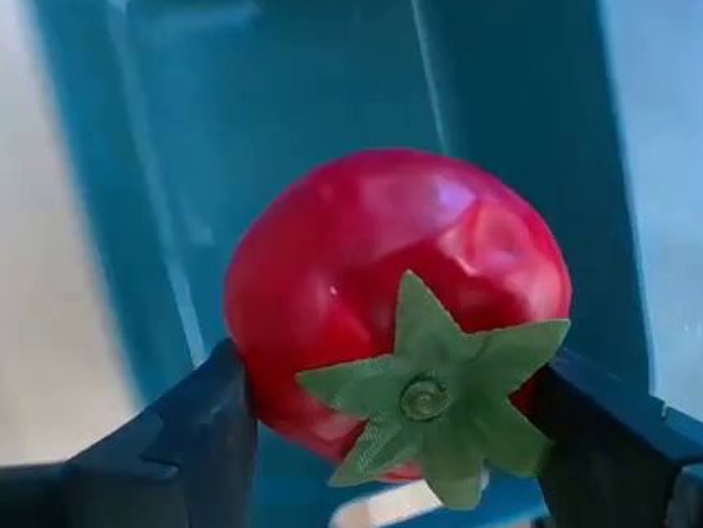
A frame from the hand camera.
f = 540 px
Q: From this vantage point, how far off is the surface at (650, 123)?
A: approximately 238 millimeters
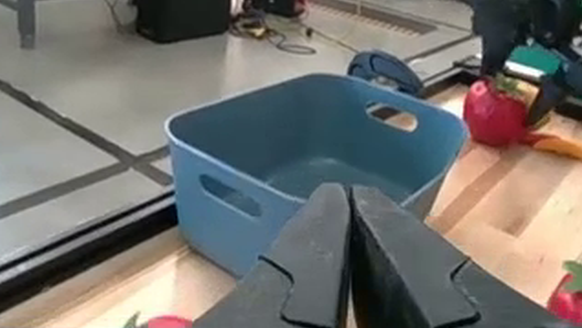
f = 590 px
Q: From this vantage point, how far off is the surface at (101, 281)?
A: approximately 354 millimeters
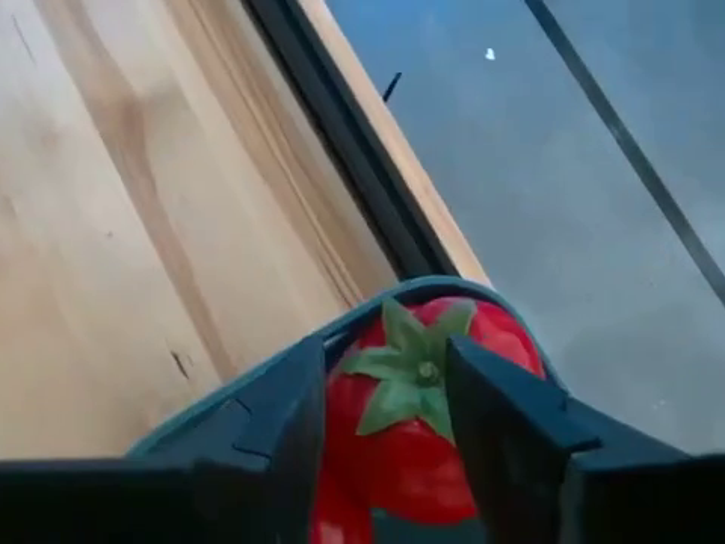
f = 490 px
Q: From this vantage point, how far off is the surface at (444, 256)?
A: approximately 232 millimeters
